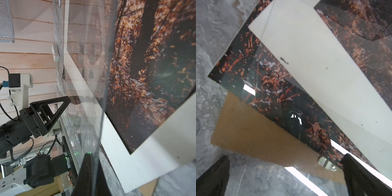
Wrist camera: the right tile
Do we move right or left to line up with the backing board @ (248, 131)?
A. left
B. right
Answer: A
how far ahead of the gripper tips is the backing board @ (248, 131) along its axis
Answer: 1.6 cm
